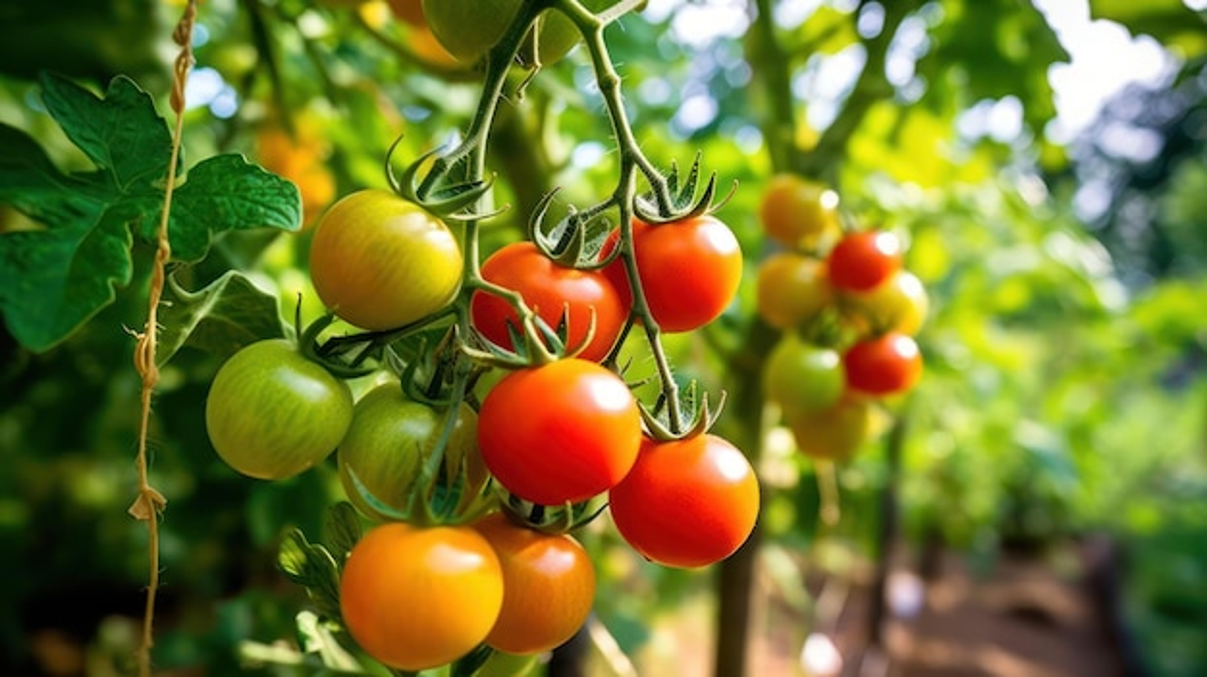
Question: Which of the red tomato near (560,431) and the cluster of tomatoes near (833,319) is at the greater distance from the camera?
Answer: The cluster of tomatoes.

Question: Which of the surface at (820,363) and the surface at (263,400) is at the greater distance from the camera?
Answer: The surface at (820,363).

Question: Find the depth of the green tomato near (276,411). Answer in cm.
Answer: Around 33.2cm.

